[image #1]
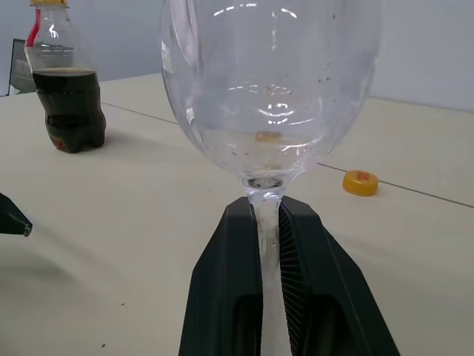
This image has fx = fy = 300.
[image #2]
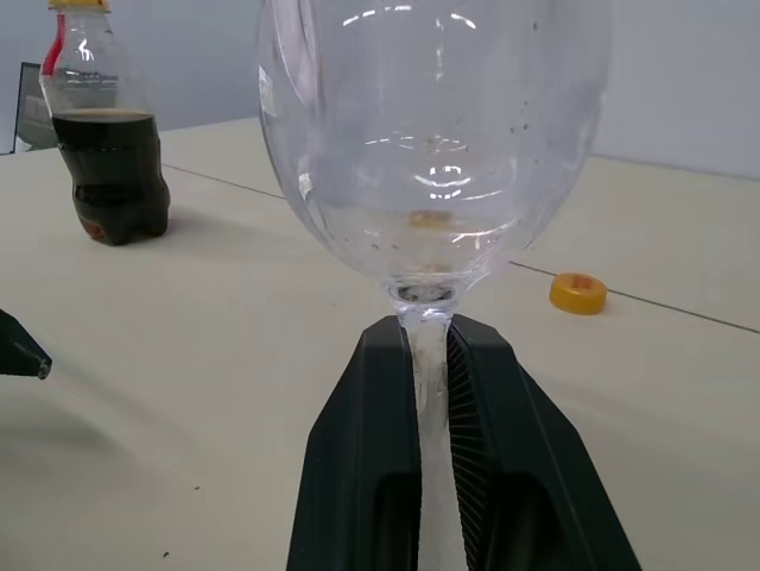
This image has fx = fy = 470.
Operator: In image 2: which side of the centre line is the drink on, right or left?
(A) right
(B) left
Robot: B
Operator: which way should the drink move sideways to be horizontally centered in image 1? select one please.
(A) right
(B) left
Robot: A
